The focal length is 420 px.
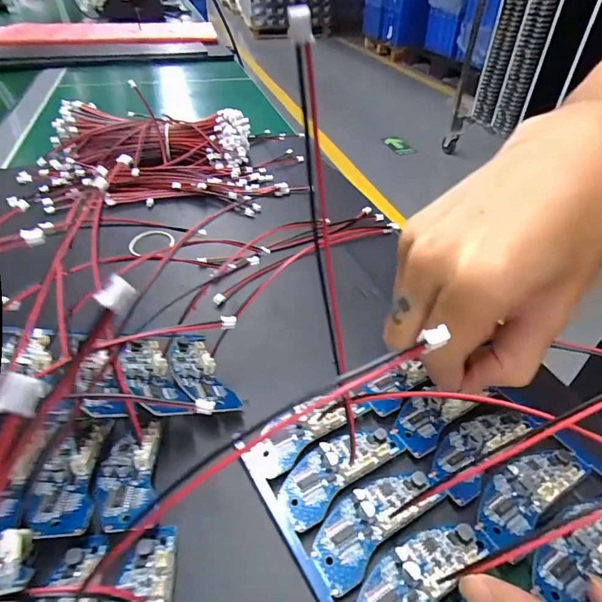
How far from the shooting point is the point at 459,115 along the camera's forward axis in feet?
7.451

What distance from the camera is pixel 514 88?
1969mm

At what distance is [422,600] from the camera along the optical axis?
0.153m

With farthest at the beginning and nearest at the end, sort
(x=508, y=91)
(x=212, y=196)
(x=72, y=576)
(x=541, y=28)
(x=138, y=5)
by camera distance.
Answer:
(x=508, y=91) > (x=541, y=28) > (x=138, y=5) > (x=212, y=196) > (x=72, y=576)

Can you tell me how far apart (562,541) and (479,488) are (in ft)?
0.111

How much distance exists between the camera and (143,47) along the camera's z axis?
0.949 meters

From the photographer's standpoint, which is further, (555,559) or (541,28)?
(541,28)

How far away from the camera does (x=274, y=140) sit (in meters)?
0.542

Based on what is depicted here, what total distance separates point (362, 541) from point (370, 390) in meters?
0.078

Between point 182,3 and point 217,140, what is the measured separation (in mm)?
1578

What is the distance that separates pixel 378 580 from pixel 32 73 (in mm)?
1071

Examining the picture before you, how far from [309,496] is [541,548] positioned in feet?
0.308

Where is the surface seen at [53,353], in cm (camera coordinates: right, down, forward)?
(-11.1, 2.3, 18.9)

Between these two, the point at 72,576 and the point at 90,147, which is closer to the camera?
the point at 72,576

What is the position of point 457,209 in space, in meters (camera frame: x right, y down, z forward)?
(0.064, -0.038, 0.173)

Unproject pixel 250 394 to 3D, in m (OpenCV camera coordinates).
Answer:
(-0.028, 0.052, 0.234)

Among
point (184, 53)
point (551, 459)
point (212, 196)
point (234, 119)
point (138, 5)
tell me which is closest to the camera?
point (551, 459)

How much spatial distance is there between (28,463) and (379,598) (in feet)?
0.516

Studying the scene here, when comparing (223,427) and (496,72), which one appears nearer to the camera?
(223,427)

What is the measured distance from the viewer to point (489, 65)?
6.604 feet

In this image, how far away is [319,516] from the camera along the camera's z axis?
0.176 metres

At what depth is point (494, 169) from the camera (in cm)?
17.7

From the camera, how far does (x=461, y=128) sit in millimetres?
2312
